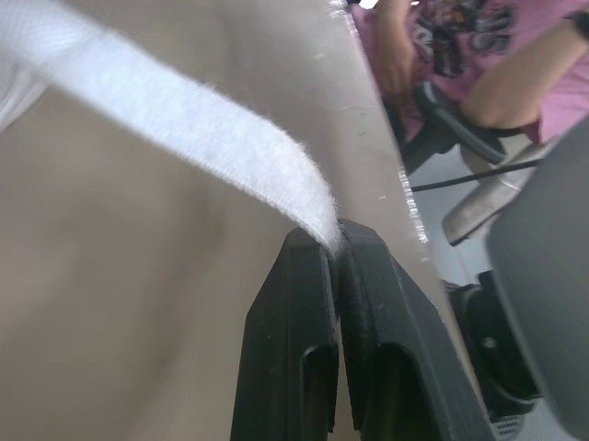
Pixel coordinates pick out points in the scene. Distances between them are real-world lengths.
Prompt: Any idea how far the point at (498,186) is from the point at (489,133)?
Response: Roughly 18.5 centimeters

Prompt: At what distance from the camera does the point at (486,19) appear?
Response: Roughly 68.6 centimeters

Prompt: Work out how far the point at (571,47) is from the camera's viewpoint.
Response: Roughly 54.5 centimeters

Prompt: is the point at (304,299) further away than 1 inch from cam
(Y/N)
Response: Y

